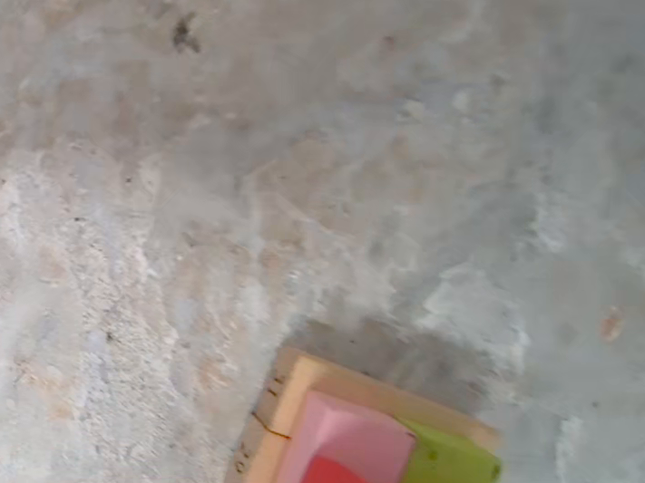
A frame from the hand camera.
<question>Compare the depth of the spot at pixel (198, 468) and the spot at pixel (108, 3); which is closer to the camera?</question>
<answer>spot at pixel (108, 3)</answer>
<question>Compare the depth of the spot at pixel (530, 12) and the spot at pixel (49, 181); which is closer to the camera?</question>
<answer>spot at pixel (49, 181)</answer>
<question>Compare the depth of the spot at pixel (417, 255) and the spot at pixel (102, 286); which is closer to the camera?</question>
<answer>spot at pixel (102, 286)</answer>
